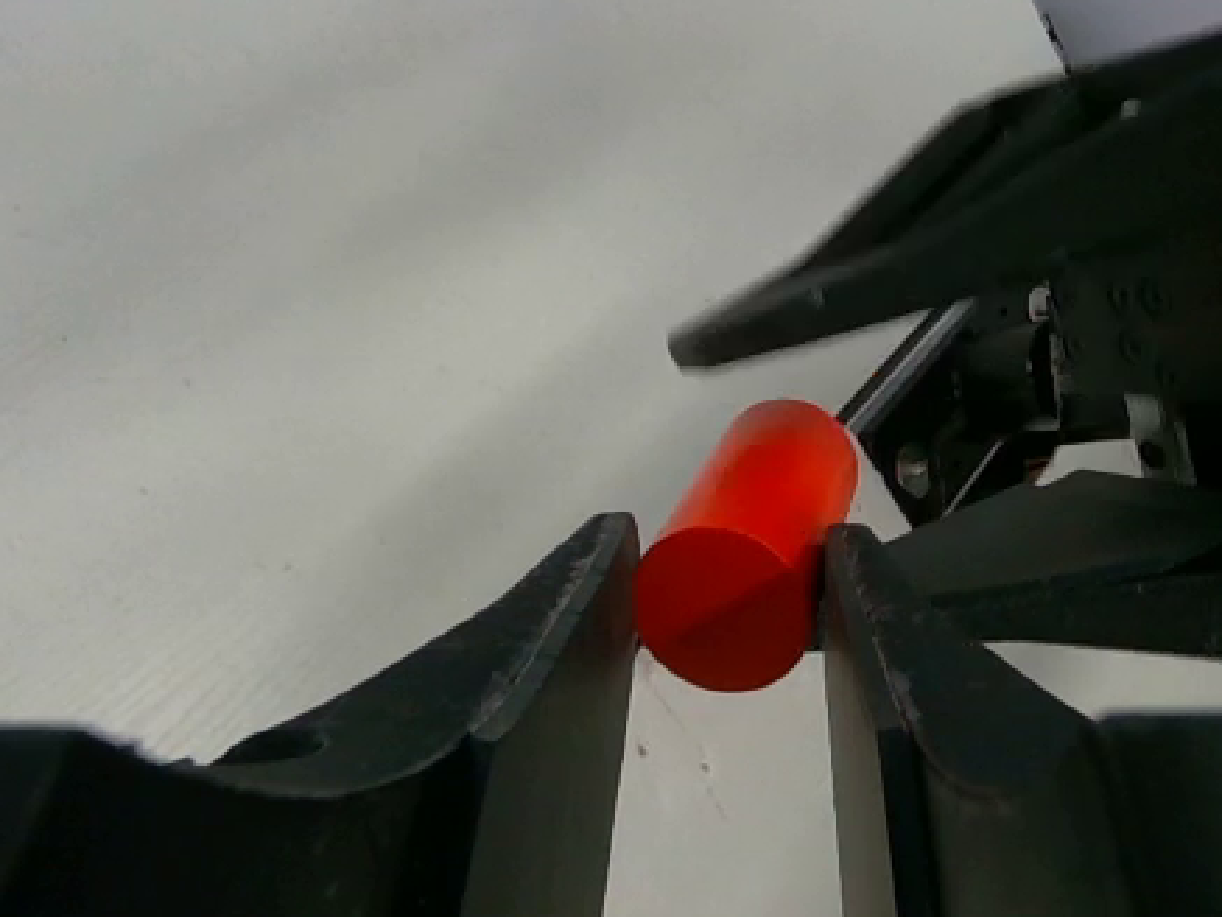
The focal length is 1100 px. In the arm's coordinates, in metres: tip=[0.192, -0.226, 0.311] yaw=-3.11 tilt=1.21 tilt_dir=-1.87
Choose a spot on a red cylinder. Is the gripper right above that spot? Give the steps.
Red cylinder: at (722, 582)
Spot straight below the gripper: (731, 541)
Gap right in the picture ≈ -0.009 m
Gap up in the picture ≈ -0.007 m
Picture right, in the arm's axes = (cos(yaw), sin(yaw)) = (cos(-3.11), sin(-3.11)) = (-1.000, -0.032)
Picture up, in the arm's axes = (-sin(yaw), cos(yaw)) = (0.032, -1.000)
Move = gap right × picture right + gap up × picture up = -0.009 × (-1.000, -0.032) + (-0.007) × (0.032, -1.000) = (0.009, 0.007) m
Goal = tip + move = (0.192, -0.226) + (0.009, 0.007) = (0.201, -0.219) m
Length of the move = √(0.009² + 0.007²) = 0.011 m
Lined up (within 0.02 m)? 0.011 < 0.02, so yes
